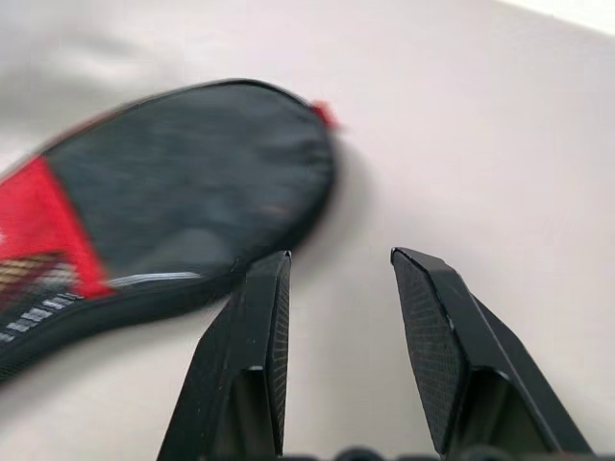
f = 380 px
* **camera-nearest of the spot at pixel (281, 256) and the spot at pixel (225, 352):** The spot at pixel (225, 352)
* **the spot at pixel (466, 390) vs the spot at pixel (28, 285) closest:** The spot at pixel (466, 390)
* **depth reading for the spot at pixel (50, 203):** 20 cm
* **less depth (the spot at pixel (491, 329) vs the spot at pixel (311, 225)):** The spot at pixel (491, 329)
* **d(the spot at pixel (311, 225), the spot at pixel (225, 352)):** 13 cm
